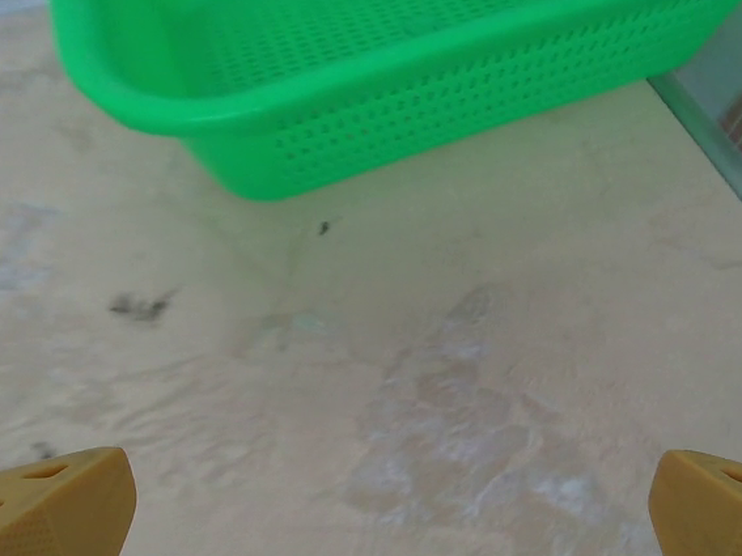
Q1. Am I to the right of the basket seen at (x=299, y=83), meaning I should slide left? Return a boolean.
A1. true

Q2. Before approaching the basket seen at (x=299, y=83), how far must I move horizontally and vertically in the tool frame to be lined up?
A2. left by 3.4 centimetres, up by 5.5 centimetres

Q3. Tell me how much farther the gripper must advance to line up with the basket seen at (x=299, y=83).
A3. roughly 13.0 centimetres

